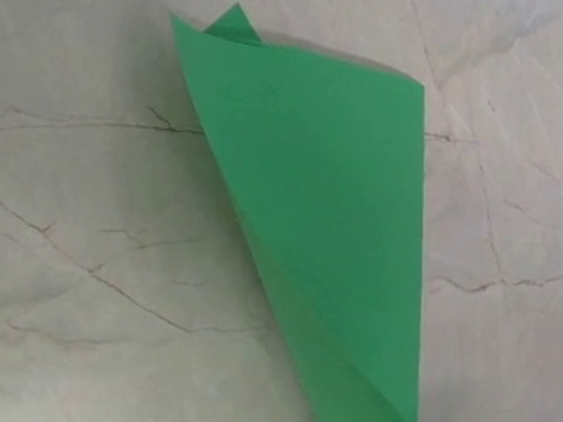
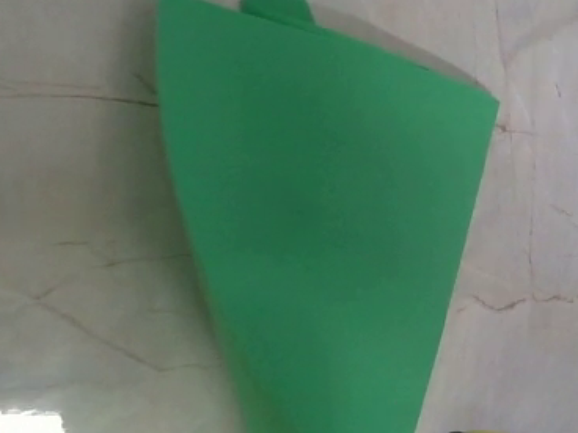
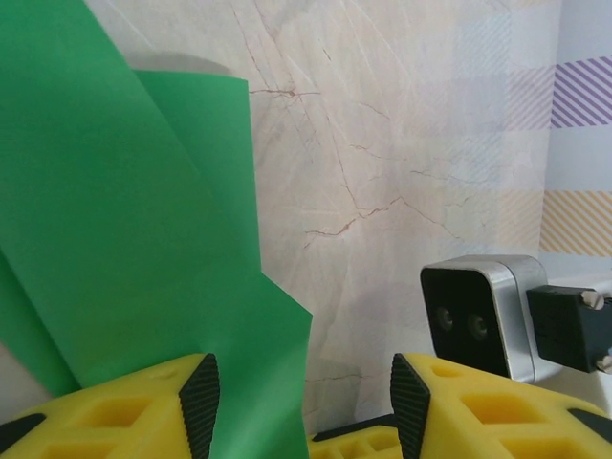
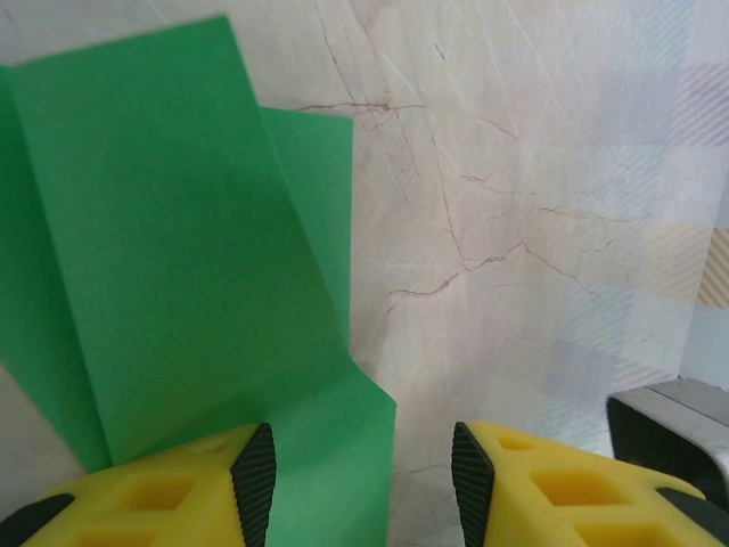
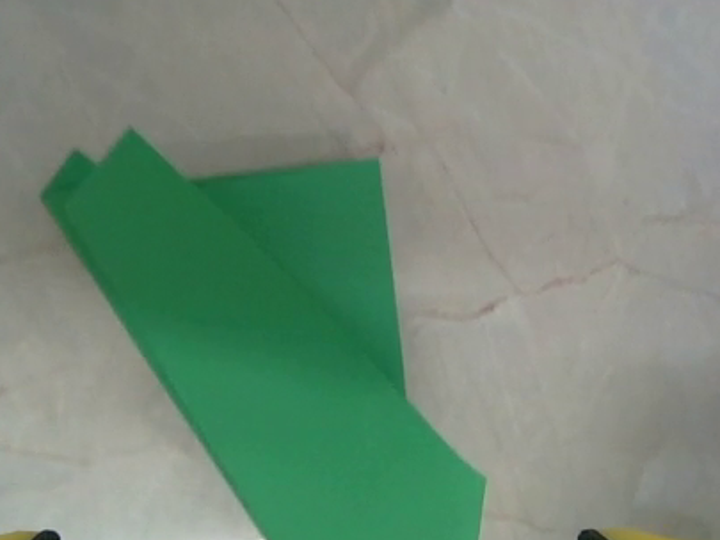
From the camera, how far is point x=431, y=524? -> 185 mm
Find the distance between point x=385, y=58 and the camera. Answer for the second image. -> 134 mm
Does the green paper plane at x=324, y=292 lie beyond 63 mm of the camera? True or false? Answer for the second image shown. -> true
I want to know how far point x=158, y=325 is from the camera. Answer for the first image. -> 167 mm
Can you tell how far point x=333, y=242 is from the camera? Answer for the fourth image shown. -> 96 mm
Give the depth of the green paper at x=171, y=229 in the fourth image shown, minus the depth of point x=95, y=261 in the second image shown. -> -34 mm
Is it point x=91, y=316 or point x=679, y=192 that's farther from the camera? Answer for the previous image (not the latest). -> point x=679, y=192
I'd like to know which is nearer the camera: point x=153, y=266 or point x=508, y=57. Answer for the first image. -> point x=153, y=266
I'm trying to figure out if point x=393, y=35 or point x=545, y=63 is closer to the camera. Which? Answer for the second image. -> point x=393, y=35
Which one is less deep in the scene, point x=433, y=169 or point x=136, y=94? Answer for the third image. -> point x=136, y=94
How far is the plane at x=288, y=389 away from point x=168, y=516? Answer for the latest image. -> 43 mm
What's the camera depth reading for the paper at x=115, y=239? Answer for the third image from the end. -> 73 mm
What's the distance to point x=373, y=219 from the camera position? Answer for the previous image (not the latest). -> 105 mm
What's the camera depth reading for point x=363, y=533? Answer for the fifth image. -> 177 mm
